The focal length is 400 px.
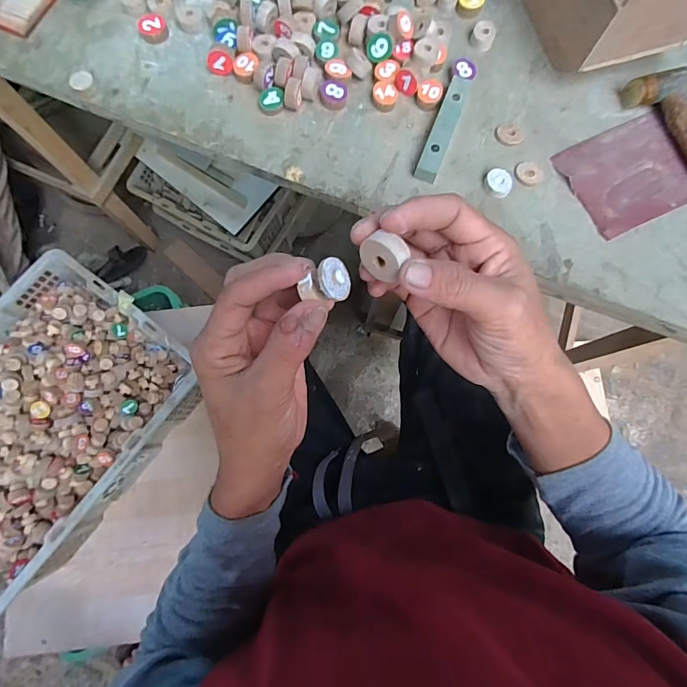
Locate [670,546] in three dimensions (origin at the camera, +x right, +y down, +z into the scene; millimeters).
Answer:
(234, 145, 286)

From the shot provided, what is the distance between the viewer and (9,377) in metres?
0.61

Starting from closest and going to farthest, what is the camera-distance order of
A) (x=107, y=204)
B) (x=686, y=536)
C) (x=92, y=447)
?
(x=686, y=536) → (x=92, y=447) → (x=107, y=204)

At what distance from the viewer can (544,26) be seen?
0.40 meters

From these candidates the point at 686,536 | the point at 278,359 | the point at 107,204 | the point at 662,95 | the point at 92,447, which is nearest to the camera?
the point at 278,359

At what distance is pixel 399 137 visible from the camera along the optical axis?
39.3cm

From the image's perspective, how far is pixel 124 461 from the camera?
0.61m

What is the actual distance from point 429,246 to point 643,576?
0.903 feet

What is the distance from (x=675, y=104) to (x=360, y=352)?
0.83 metres

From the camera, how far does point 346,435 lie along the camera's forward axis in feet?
1.97

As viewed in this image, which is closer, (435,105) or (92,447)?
(435,105)

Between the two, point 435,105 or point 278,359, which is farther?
point 435,105

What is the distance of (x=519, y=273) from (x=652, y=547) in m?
0.23

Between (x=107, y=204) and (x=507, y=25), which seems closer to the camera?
(x=507, y=25)

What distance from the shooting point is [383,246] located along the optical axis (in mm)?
207

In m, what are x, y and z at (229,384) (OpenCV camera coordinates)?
(-0.063, 0.023, 0.222)

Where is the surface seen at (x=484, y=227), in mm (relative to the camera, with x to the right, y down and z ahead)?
(78, -64, 221)

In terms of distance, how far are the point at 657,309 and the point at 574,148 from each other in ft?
0.57

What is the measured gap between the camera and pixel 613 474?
0.30 m

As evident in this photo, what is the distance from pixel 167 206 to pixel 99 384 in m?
0.48

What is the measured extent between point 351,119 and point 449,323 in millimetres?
255

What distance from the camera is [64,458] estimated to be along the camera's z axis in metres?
0.62

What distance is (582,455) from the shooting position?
11.52 inches
